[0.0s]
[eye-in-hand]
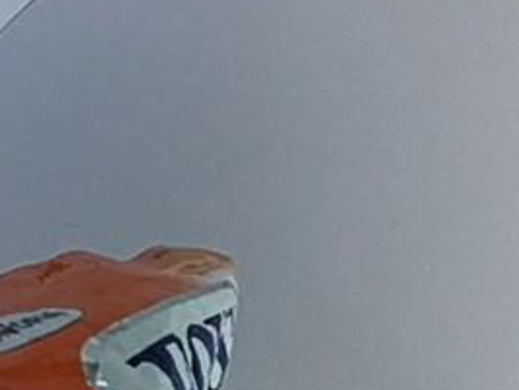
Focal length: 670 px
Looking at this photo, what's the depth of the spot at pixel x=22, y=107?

773 mm

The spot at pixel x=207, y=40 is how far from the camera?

758 mm

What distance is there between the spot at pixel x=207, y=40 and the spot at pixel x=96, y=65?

137 mm

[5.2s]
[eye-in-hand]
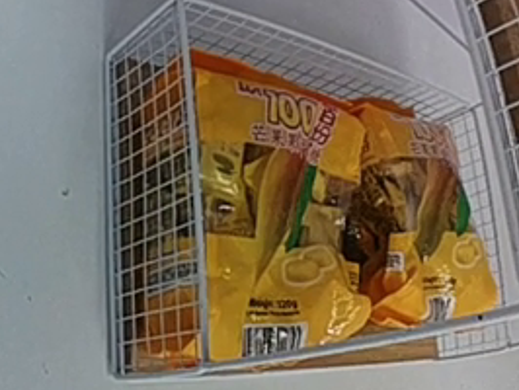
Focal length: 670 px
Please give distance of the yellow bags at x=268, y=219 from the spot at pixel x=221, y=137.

49 mm

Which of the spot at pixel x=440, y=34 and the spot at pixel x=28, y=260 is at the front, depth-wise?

the spot at pixel x=28, y=260

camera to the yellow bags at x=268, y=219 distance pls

345 mm

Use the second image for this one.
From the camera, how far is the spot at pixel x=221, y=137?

338 mm

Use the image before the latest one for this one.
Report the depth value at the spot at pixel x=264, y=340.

755 mm

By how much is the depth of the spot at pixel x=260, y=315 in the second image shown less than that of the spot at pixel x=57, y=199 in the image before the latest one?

422 mm

